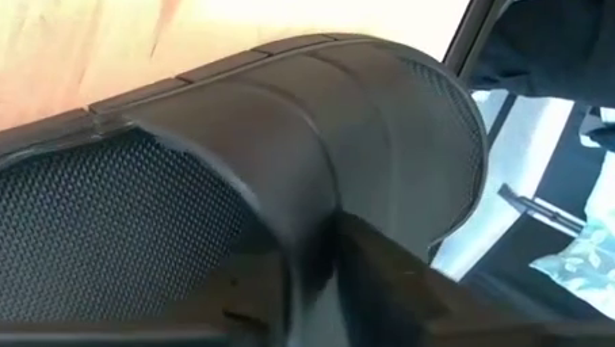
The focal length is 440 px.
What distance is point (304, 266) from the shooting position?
0.092 metres

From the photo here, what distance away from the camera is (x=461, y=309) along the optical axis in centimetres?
6.4

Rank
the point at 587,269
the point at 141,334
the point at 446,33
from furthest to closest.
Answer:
the point at 587,269, the point at 446,33, the point at 141,334

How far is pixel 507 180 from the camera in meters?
1.934

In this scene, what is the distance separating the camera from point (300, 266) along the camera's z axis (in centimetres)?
9.1

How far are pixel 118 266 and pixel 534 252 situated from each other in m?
1.940

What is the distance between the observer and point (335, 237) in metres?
0.101

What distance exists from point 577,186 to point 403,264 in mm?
1946

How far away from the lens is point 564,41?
0.649 meters

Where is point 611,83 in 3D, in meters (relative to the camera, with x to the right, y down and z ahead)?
(0.415, -0.124, 0.623)

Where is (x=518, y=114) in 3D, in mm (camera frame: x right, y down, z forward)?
(822, -233, 1769)

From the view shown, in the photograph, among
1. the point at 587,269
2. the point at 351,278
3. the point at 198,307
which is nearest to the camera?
the point at 198,307

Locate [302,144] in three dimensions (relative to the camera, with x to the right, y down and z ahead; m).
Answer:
(-0.001, -0.007, 0.099)

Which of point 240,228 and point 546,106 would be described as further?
point 546,106

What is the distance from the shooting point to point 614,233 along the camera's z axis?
5.210 ft

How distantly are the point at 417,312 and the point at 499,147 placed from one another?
190.3 centimetres

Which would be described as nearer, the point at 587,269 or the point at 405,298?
the point at 405,298

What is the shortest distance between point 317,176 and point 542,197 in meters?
1.975

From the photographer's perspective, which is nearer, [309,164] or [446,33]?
[309,164]

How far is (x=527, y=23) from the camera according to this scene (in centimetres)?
68.4

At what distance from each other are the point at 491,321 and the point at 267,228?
0.046 metres

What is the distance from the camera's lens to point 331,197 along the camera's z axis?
10.3cm

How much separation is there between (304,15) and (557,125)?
1970 millimetres
